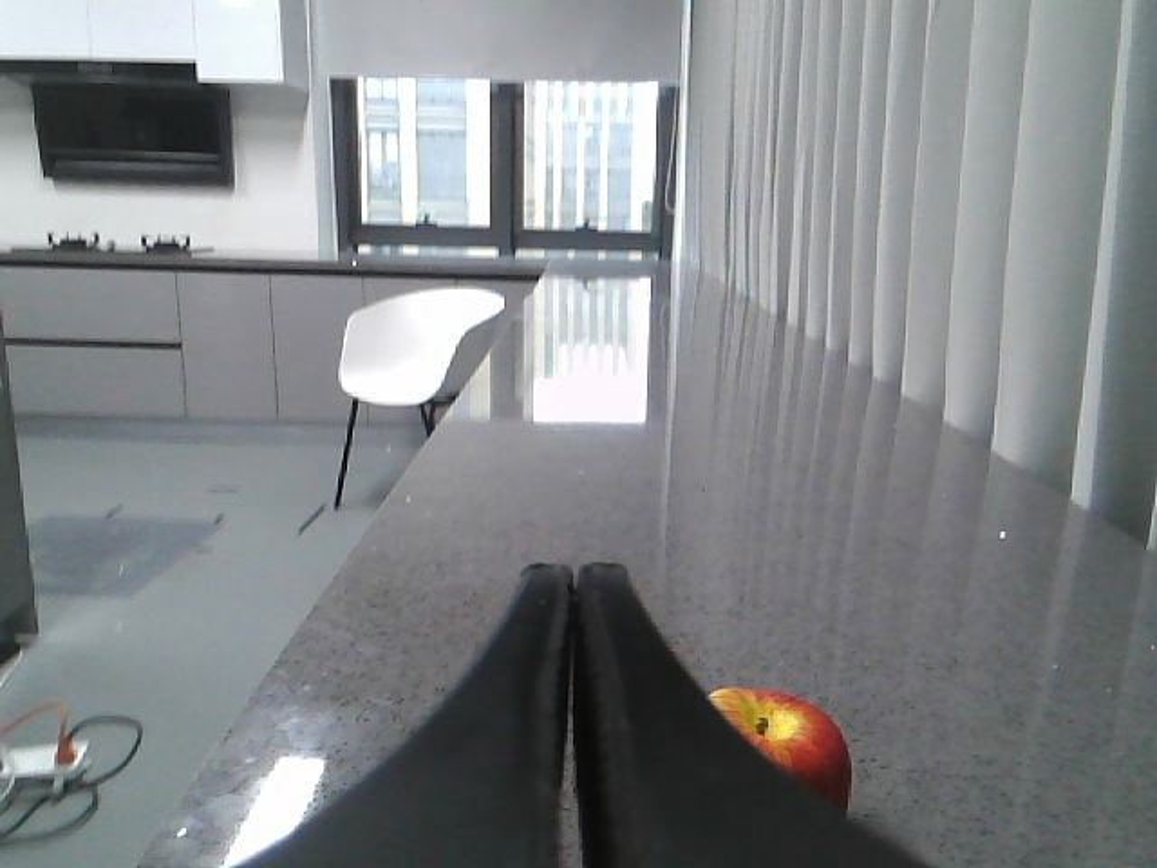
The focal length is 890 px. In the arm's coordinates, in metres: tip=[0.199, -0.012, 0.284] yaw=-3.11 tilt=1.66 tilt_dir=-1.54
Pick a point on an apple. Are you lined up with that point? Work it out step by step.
Apple: pixel (787, 733)
Spot straight below the gripper: below the image
Gap right in the image ≈ 0.093 m
Gap up in the image ≈ 0.209 m
Image right, in the arm's axes = (cos(yaw), sin(yaw)) = (cos(-3.11), sin(-3.11)) = (-1.000, -0.032)
Image up, in the arm's axes = (-sin(yaw), cos(yaw)) = (0.032, -1.000)
Move = gap right · image right + gap up · image up = 0.093 · (-1.000, -0.032) + 0.209 · (0.032, -1.000) = (-0.086, -0.212) m
Goal = tip + move = (0.199, -0.012) + (-0.086, -0.212) = (0.113, -0.224) m
Length of the move = √((-0.086)² + (-0.212)²) = 0.229 m
Lined up (within 0.02 m)? 0.229 ≥ 0.02, so no
